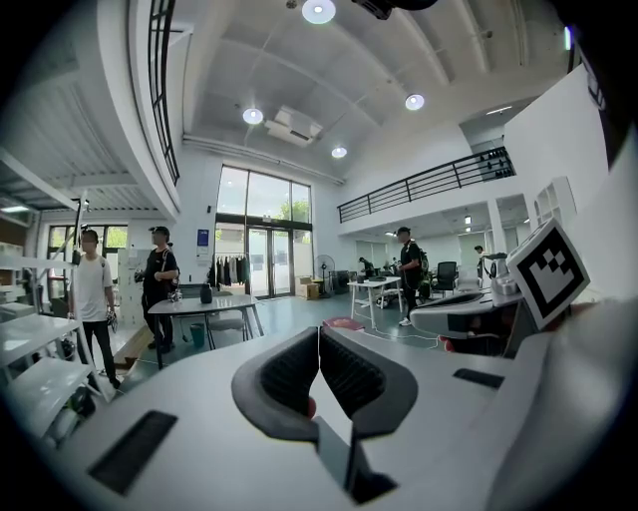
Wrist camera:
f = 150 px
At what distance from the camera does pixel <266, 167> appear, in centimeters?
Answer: 472.0 cm.
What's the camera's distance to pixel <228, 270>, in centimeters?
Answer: 362.6 cm.
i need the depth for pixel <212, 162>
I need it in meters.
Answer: 3.662 m.
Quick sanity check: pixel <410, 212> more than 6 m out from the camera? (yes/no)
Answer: No.
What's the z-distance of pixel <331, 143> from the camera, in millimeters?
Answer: 5262 mm.
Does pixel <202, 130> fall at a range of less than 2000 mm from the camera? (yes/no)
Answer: No.
